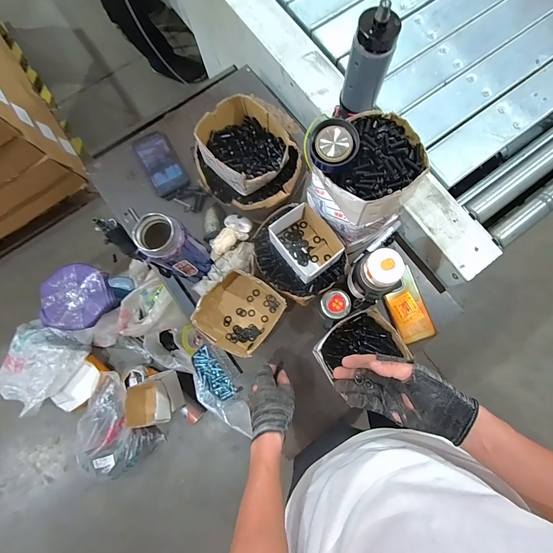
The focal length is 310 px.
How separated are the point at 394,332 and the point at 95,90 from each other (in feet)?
5.93

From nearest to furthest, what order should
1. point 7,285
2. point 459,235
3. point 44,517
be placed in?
point 459,235, point 44,517, point 7,285

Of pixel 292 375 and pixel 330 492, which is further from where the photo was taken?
pixel 292 375

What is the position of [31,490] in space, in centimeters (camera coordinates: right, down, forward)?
(-87.7, 77.4, 120.7)

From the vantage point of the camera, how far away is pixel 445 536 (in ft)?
0.90

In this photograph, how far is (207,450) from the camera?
125.9 cm

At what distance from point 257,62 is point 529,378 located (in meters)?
1.47

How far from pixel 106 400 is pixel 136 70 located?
151.0 cm

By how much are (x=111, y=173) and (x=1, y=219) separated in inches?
32.57

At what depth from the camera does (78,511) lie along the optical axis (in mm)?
1237

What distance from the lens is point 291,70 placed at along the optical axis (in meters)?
0.70

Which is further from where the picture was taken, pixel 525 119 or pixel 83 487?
pixel 83 487

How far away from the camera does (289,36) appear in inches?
28.64

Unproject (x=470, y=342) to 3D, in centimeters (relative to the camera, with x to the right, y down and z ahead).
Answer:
(81.8, 27.4, 123.1)

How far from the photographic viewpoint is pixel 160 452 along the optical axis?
3.991ft

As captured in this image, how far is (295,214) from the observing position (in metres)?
0.56

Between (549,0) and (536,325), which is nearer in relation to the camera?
(549,0)

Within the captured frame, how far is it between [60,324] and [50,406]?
36.9 centimetres

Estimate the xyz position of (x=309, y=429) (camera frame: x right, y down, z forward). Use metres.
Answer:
(0.071, 0.311, 0.631)

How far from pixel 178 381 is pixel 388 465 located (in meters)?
0.96

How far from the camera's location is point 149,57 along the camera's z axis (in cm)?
144.1

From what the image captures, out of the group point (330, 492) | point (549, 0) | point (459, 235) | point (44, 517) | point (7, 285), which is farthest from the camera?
point (7, 285)

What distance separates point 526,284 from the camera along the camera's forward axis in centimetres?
130.2
